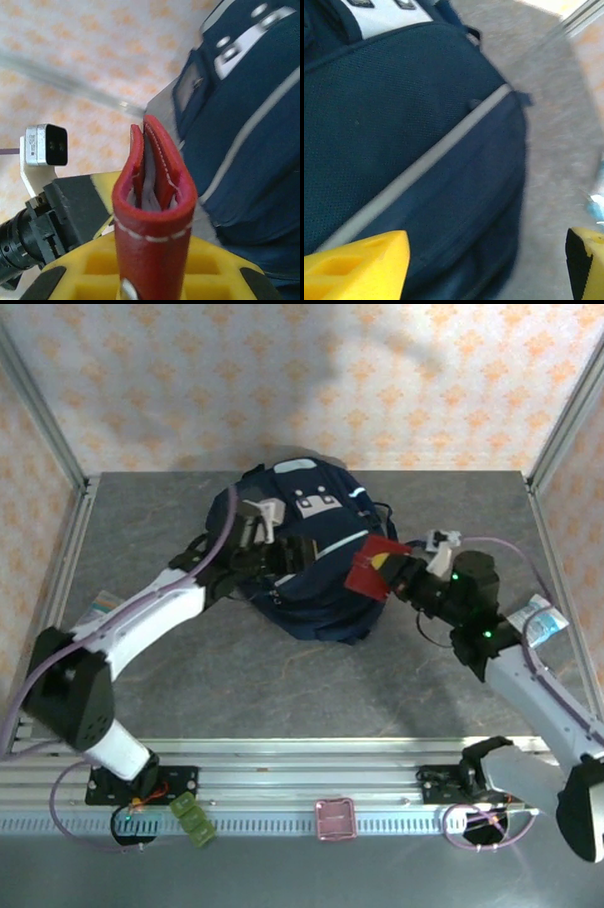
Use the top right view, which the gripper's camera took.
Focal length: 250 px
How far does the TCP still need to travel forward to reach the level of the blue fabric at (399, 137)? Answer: Looks like 10.3 cm.
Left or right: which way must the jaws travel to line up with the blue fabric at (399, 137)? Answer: That's left.
